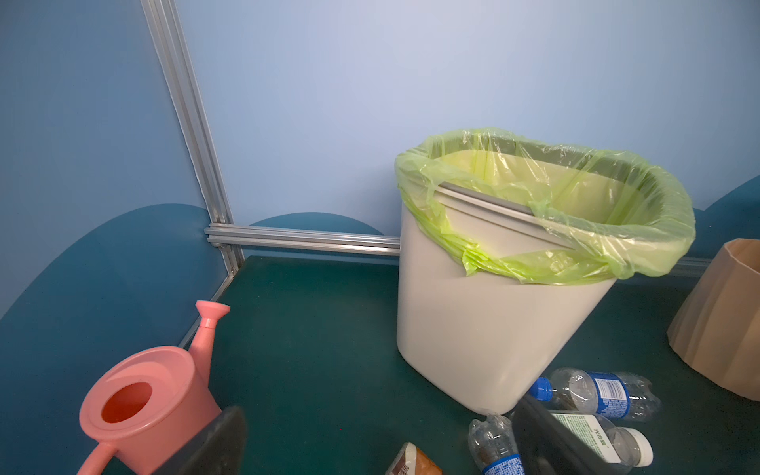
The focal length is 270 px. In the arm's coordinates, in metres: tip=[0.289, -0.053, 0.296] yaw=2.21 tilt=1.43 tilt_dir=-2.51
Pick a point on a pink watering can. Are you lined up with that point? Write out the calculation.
Pink watering can: at (138, 416)
Where the gripper would land if lowered vertically: below the picture
Error right in the picture: about -0.203 m
Error up in the picture: about 0.080 m
Picture right, in the arm's axes = (cos(yaw), sin(yaw)) = (cos(2.21), sin(2.21)) = (-0.597, 0.803)
Picture up, in the arm's axes = (-sin(yaw), cos(yaw)) = (-0.803, -0.597)
Move = error right * picture right + error up * picture up = -0.203 * (-0.597, 0.803) + 0.080 * (-0.803, -0.597) = (0.057, -0.211) m
New position = tip + move = (0.289, -0.053) + (0.057, -0.211) = (0.346, -0.264) m
Length of the move = sqrt(0.057^2 + (-0.211)^2) = 0.219 m
Lined up (within 0.02 m)? 0.219 >= 0.02, so no
